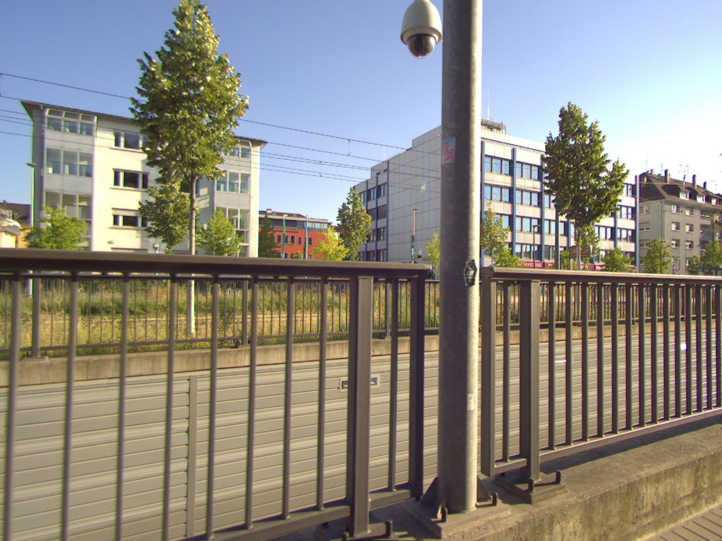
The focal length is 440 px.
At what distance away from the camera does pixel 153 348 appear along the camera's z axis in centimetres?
610

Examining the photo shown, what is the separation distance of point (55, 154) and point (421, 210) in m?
35.7

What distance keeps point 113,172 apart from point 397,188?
32.5m

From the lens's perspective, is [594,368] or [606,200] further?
[606,200]

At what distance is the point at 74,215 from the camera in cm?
3078

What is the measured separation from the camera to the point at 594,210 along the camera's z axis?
1195cm

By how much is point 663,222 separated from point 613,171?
71863 millimetres

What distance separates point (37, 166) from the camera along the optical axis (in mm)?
34089

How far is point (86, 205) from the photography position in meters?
35.5

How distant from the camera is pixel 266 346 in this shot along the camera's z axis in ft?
22.0

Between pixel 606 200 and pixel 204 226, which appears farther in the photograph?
pixel 204 226

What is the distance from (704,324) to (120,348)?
21.3 feet

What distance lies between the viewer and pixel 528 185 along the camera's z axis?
2202 inches

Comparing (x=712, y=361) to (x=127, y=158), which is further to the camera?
(x=127, y=158)

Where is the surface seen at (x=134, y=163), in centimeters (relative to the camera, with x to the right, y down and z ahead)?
(-1801, -819, 3674)

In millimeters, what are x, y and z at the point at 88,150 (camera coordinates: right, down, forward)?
(-20242, -8591, 34538)

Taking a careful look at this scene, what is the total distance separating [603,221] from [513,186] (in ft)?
61.0

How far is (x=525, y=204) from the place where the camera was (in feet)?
182

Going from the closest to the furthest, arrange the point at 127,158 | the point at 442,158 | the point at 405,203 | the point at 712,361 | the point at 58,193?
the point at 442,158
the point at 712,361
the point at 58,193
the point at 127,158
the point at 405,203

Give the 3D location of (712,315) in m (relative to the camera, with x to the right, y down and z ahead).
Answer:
(2.45, 0.30, 2.95)

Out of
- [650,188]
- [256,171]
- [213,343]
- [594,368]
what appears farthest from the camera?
[650,188]

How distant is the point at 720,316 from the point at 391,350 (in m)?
5.23

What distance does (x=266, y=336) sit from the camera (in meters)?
7.94
